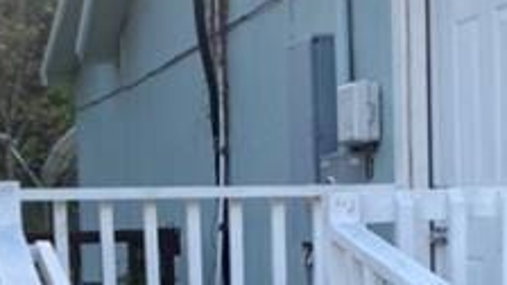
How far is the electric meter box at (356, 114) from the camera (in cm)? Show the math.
Endpoints: (358, 79), (358, 149)
True span ≈ 28.4 cm
Span in pixels = 149 - 79 = 70 px
Focal length ≈ 1400 px
Distance = focal length · true span / span in pixels = 1400 · 28.4 / 70 = 568.0 cm
